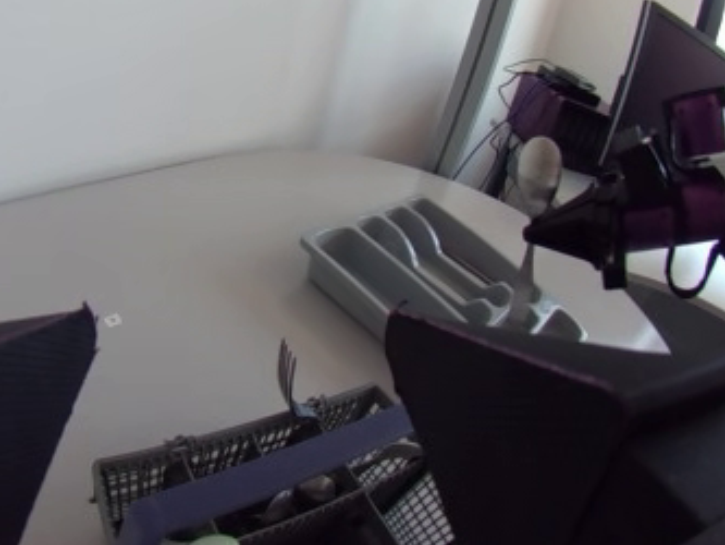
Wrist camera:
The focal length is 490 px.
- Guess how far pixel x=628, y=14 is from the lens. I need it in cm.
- 171.1 centimetres or so.
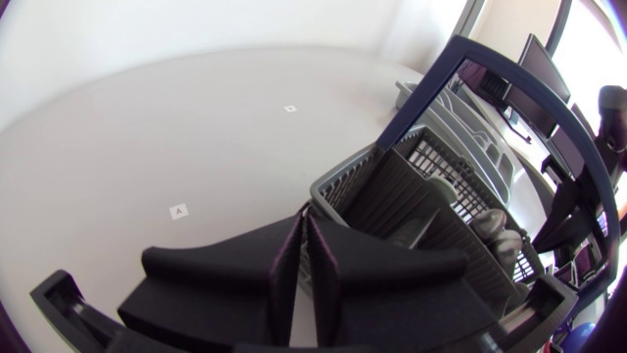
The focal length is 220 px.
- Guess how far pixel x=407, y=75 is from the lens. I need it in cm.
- 68.4 centimetres or so.
